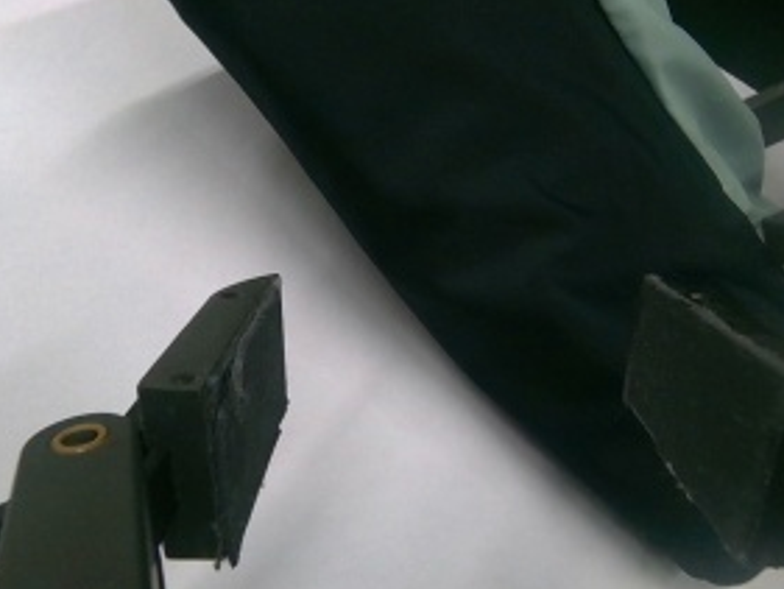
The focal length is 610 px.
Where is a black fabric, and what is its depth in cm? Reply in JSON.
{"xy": [450, 93], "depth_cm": 17.0}
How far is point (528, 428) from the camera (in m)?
0.187
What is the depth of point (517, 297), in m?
0.173
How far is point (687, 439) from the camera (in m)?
0.090
